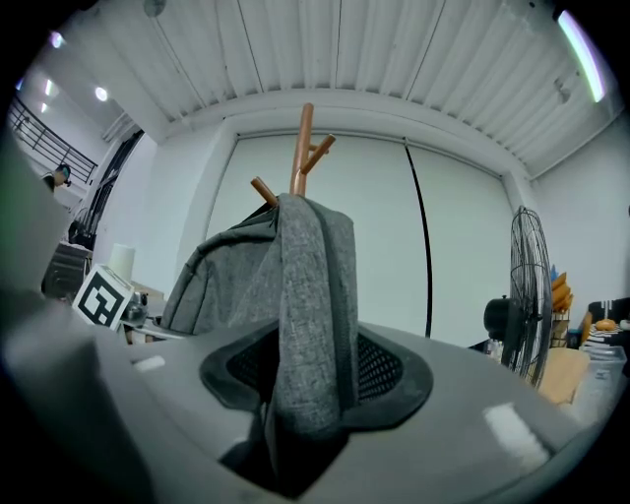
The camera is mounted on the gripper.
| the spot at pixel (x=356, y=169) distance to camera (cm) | 109 |
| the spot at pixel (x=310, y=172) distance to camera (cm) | 109 |
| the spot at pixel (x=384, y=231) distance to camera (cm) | 98 |
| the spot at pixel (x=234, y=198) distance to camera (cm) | 106 |
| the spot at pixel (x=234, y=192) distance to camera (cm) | 107 |
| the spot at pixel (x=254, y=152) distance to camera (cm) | 117 |
